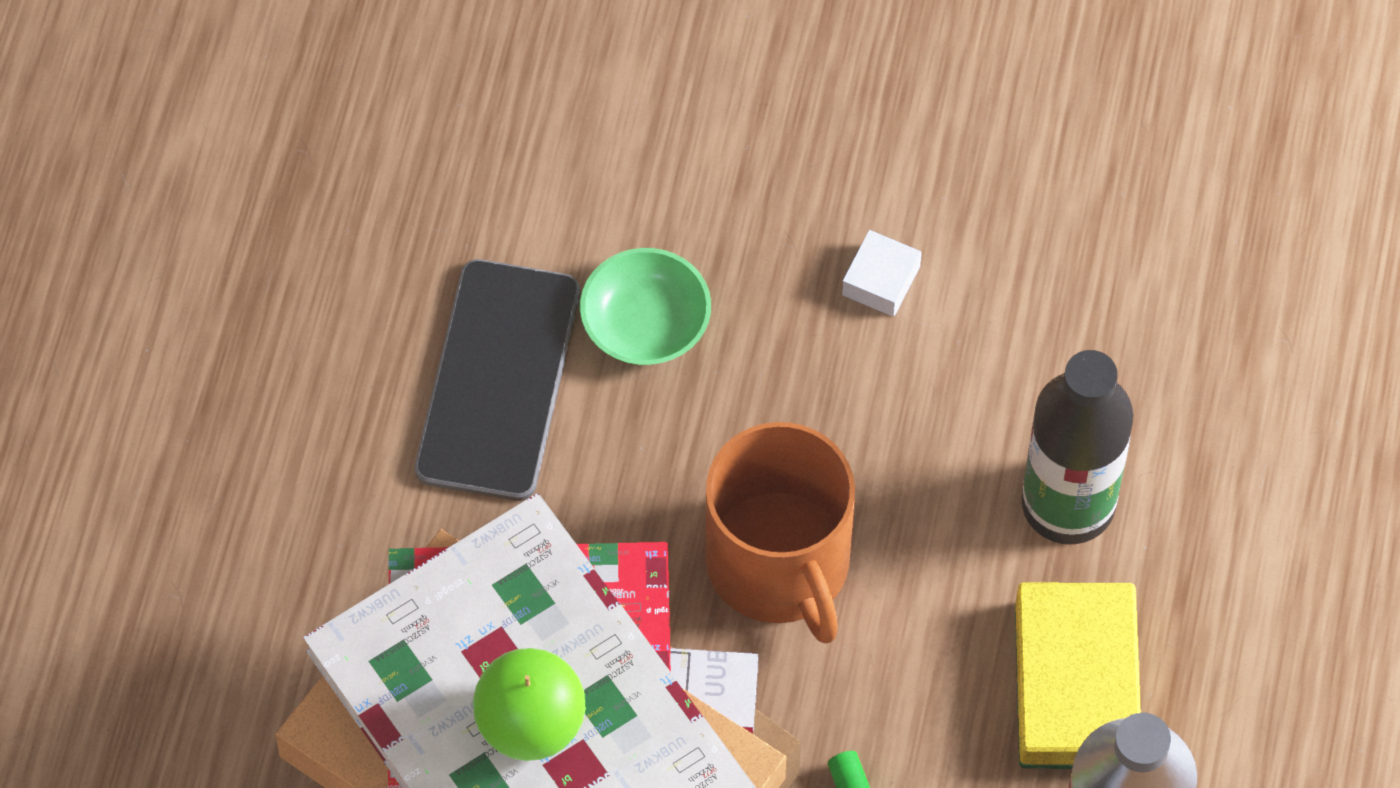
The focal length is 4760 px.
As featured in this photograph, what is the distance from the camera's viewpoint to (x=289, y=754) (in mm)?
2687

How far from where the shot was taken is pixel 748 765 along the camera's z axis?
2.664m

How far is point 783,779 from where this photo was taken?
2.696m

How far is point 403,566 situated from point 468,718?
0.110m

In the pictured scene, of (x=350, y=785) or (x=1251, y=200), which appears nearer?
(x=350, y=785)

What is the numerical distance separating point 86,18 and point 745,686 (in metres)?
0.639

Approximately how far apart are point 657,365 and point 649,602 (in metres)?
0.245

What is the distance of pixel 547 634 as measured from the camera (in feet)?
8.719

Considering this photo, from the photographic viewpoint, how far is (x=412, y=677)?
264.6 centimetres

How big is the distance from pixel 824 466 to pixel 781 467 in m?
0.035

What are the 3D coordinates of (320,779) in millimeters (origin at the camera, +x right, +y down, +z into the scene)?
(-214, 218, 2688)

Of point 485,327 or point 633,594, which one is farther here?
point 485,327

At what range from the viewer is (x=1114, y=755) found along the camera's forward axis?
8.561 feet

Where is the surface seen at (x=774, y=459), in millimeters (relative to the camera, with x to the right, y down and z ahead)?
(44, 39, 2809)

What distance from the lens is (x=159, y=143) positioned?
2959mm

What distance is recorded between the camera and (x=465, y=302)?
2902 millimetres

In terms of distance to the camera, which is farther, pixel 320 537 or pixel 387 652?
pixel 320 537
